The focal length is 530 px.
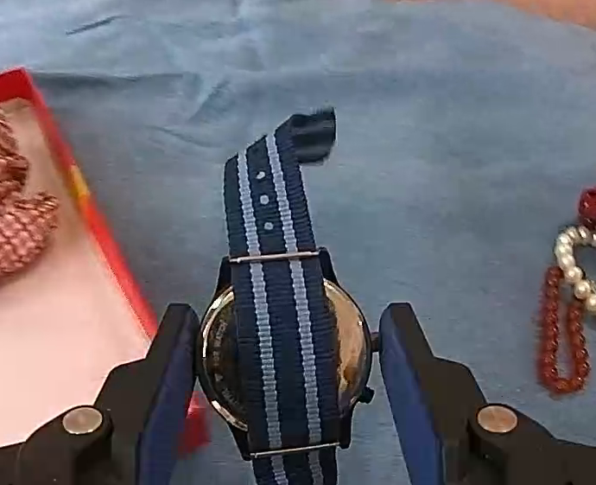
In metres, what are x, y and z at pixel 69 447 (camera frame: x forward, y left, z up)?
(0.074, 0.035, -0.033)

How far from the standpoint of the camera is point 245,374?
4.36 inches

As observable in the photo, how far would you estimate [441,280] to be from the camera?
24.5cm

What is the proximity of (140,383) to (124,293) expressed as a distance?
123mm

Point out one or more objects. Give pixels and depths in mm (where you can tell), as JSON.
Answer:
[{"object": "red bead bracelet", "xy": [564, 338]}, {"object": "watch", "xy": [283, 355], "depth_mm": 111}]

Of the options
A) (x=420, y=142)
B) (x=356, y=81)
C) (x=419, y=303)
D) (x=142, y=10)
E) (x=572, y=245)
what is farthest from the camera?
(x=142, y=10)

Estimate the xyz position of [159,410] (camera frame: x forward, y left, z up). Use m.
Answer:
(0.088, 0.024, -0.030)

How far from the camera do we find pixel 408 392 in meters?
0.10

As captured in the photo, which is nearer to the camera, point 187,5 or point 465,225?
point 465,225

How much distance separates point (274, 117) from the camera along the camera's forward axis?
0.32m

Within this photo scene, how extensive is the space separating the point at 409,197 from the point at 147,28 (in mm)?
261

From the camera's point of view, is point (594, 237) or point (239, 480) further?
point (594, 237)

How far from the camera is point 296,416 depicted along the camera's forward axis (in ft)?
0.37

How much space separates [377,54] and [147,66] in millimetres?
171

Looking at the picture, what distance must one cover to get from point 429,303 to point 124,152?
18.5 centimetres

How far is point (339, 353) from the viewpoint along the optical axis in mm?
116

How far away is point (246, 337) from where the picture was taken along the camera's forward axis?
4.41 inches

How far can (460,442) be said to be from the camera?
78mm
